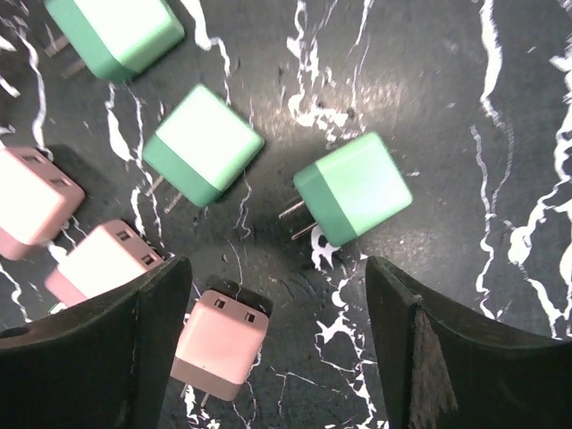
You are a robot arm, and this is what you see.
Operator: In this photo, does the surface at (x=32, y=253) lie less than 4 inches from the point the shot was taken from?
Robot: no
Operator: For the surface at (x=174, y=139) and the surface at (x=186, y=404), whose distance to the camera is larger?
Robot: the surface at (x=186, y=404)
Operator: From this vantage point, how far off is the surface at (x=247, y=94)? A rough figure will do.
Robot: 8 inches
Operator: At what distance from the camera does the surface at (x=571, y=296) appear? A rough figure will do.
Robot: 8 inches
